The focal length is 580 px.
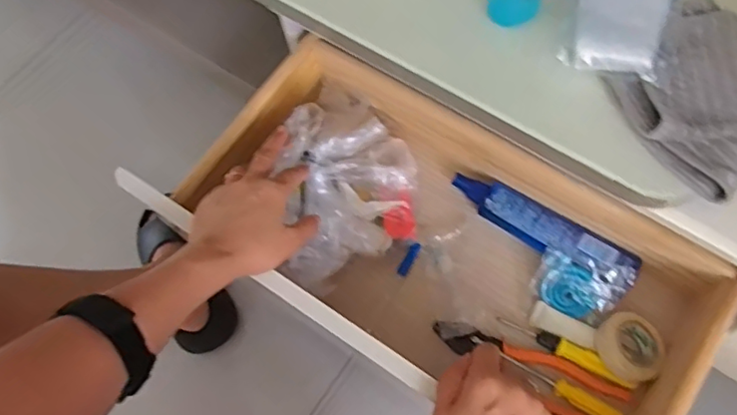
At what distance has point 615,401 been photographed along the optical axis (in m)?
0.554

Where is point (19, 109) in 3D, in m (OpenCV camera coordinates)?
(-0.648, -0.182, 1.116)

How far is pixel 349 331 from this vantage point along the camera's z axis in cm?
47.7

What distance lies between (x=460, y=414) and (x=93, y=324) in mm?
251

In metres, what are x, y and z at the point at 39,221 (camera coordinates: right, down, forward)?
(-0.697, 0.031, 1.265)

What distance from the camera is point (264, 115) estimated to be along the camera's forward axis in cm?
62.8

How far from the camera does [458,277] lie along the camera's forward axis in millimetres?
608

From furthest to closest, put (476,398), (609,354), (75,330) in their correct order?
(609,354), (476,398), (75,330)

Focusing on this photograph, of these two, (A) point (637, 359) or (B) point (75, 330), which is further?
(A) point (637, 359)

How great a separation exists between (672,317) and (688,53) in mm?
264

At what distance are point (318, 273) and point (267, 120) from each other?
20.1 centimetres

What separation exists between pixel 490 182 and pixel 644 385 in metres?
0.250

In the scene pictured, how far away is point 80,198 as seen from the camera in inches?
51.86

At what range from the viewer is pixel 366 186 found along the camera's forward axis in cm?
60.8

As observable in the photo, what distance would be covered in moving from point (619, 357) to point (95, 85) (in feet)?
3.809

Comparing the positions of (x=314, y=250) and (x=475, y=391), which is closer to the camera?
(x=475, y=391)

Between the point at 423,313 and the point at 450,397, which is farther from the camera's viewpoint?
the point at 423,313

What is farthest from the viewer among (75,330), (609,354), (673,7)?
(609,354)

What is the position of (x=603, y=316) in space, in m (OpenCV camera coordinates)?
(0.234, 0.109, 0.570)

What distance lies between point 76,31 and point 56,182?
31.8 cm

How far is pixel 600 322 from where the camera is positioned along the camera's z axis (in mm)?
569

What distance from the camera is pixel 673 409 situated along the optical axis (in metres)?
0.471

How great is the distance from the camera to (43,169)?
3.989 feet
